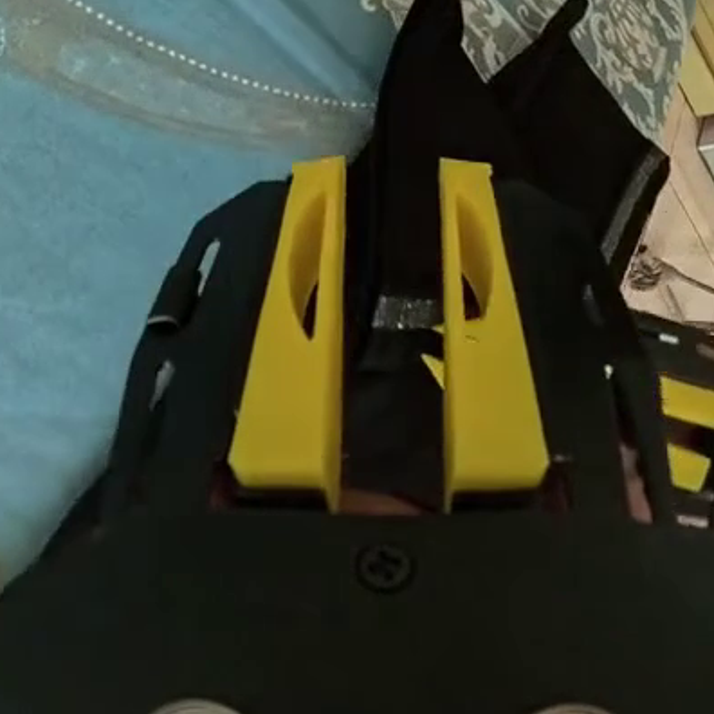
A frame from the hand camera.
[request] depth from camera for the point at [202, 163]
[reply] 0.206 metres
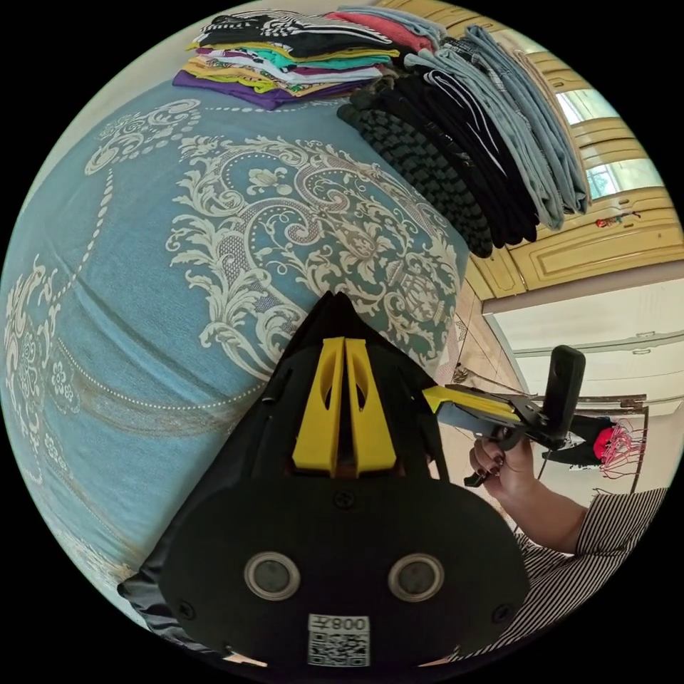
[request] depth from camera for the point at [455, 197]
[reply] 0.282 metres
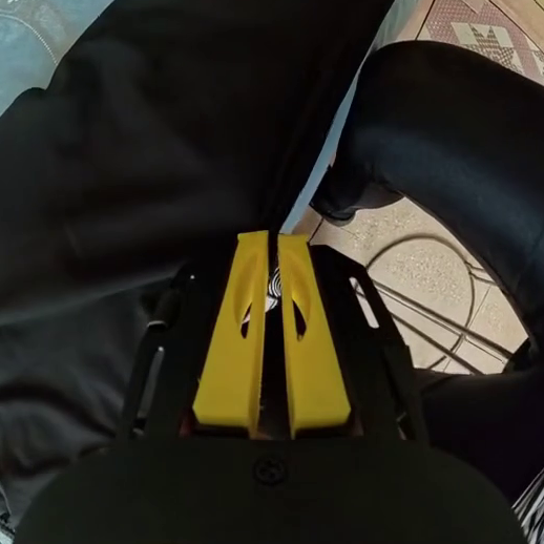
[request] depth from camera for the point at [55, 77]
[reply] 0.193 metres
